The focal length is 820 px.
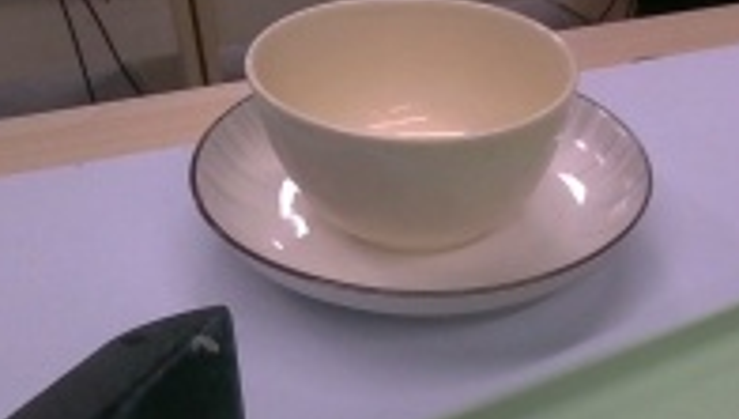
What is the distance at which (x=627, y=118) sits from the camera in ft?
1.38

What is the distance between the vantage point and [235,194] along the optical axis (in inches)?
13.49

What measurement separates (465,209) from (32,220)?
0.18 m

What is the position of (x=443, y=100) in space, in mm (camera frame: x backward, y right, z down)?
(-365, 33, -48)

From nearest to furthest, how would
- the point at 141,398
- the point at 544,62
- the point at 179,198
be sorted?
the point at 141,398 < the point at 544,62 < the point at 179,198

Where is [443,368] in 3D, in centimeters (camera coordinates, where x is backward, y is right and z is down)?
(-27.6, 2.5, 5.4)

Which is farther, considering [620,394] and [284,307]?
[284,307]

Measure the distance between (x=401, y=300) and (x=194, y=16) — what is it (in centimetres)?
132.6

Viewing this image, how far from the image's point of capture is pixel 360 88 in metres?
0.36

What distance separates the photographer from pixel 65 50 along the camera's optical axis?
1435 millimetres

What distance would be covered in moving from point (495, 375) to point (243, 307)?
95 mm

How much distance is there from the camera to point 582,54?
0.54m

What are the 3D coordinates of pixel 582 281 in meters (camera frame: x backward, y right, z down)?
(-0.311, 0.083, 0.028)

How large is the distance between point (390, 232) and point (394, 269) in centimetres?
2.4

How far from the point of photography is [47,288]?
320mm

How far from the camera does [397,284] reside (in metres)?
0.30

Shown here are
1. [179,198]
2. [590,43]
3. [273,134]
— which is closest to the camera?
[273,134]

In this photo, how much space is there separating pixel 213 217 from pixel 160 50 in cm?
125.5

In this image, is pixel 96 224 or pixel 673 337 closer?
pixel 673 337

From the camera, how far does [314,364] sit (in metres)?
0.28

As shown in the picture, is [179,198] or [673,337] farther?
[179,198]

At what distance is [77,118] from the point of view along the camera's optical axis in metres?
0.48

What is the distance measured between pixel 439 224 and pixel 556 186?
8.5 centimetres
